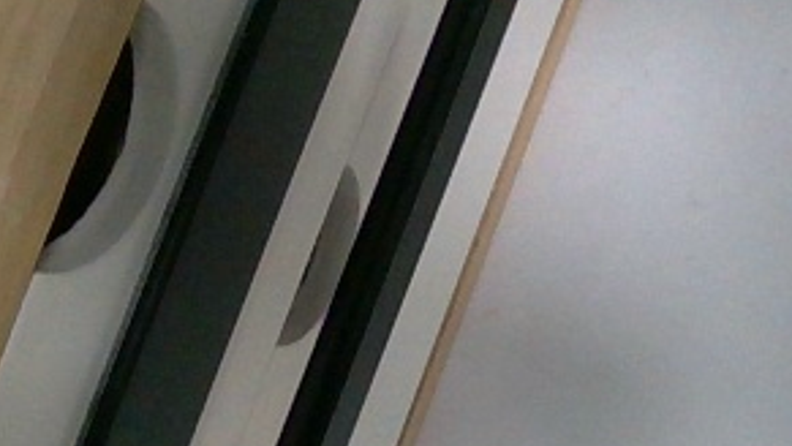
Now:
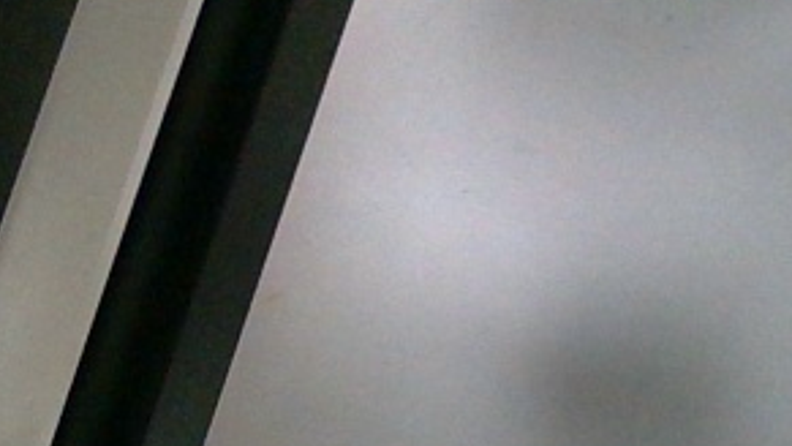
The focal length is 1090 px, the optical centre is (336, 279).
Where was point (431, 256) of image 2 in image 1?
[618, 283]
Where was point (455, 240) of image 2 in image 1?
[638, 271]
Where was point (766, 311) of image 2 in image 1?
out of view
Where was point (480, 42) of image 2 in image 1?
[659, 119]
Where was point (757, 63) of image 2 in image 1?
out of view
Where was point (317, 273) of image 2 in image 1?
[527, 294]
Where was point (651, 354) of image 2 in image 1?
out of view
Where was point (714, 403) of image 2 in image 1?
out of view
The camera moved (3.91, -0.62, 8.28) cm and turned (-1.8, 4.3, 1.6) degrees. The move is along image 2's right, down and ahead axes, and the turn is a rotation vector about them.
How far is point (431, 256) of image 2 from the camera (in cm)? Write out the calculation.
In image 1: (618, 283)
Lens distortion: small
With the camera's turn undone = (618, 283) rotated by (1.8, -4.3, -1.6) degrees = (532, 242)
Disparity in x = 532 - 431 = 101 px
Pixels from centre = 532 - 336 = 196 px
Depth = (focal length · move right - pixels from centre · move ahead) / disparity = (1090 · 3.91 - 196 · 8.28) / 101 = (4261.9 - 1622.88) / 101 = 2639.02 / 101 = 26.1 cm
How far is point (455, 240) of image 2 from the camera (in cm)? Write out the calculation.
In image 1: (638, 271)
Lens distortion: small
With the camera's turn undone = (638, 271) rotated by (1.8, -4.3, -1.6) degrees = (551, 230)
Disparity in x = 551 - 455 = 96 px
Pixels from centre = 551 - 336 = 215 px
Depth = (focal length · move right - pixels from centre · move ahead) / disparity = (1090 · 3.91 - 215 · 8.28) / 96 = (4261.9 - 1780.2) / 96 = 2481.7 / 96 = 25.9 cm
